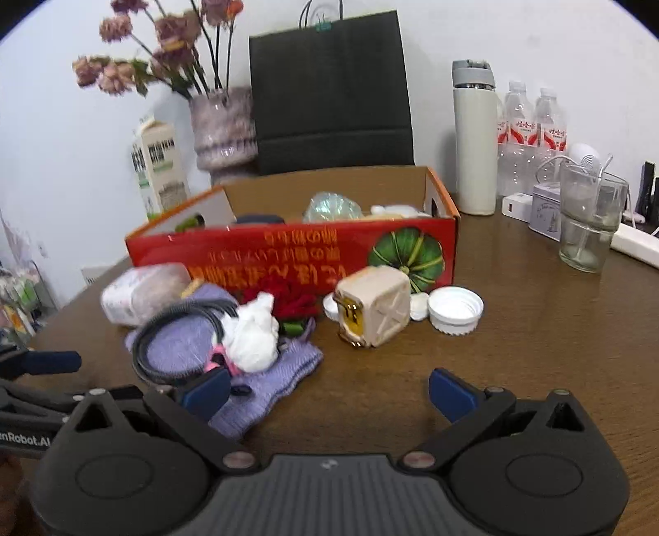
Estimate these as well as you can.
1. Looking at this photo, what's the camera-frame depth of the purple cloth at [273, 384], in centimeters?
Roughly 17.1 cm.
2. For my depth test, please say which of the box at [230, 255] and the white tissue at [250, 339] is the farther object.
The box is more distant.
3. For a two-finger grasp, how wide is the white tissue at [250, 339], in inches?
1.4 in wide.
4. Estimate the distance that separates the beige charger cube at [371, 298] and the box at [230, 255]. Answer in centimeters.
About 13.6 cm apart.
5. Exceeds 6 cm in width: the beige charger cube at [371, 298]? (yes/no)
No.
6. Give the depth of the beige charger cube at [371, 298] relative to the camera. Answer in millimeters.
The depth is 183 mm.
